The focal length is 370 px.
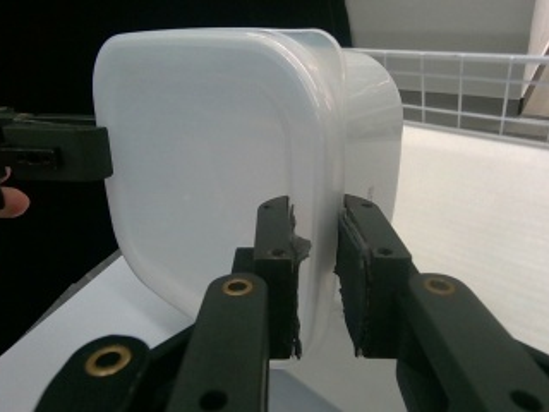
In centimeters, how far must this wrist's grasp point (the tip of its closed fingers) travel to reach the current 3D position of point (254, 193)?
3.0

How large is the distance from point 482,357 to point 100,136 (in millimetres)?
170

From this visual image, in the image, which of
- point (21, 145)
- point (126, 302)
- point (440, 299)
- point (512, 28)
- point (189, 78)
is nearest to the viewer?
point (440, 299)

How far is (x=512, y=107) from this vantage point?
1.54m

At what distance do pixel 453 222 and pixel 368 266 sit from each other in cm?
14.2

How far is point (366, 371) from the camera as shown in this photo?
329mm

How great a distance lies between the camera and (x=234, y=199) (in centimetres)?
14.3

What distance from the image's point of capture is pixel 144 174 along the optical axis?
0.566 feet

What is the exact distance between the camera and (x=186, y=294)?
18.3cm

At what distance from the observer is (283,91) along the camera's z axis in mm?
100

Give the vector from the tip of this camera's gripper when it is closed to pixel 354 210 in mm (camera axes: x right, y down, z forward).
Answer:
(9, -7, -17)

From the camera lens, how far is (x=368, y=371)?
0.33 metres

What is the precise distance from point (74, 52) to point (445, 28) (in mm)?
1394

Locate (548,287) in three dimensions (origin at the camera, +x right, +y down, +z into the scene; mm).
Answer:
(117, 35, 155)

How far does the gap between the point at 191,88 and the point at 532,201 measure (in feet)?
0.58

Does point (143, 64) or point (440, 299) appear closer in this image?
point (440, 299)

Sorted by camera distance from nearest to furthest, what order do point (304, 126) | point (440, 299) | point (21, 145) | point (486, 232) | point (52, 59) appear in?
point (440, 299) < point (304, 126) < point (21, 145) < point (486, 232) < point (52, 59)

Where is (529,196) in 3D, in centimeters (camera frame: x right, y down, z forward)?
(13.5, -0.5, 19.3)

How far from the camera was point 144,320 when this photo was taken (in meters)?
0.47

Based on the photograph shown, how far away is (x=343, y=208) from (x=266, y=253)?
0.03 m

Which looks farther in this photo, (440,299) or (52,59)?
(52,59)

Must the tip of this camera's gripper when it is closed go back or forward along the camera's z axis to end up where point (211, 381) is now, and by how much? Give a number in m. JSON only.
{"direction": "back", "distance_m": 0.064}

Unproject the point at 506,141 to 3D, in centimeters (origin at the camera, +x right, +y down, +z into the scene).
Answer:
(14.5, -4.0, 22.7)

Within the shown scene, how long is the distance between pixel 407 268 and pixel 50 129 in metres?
0.15

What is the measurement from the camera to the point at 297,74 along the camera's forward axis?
96 millimetres

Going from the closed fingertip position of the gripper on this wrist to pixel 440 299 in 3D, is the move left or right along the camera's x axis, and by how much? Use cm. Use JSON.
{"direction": "right", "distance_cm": 1.7}

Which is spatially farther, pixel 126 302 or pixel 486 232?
pixel 126 302
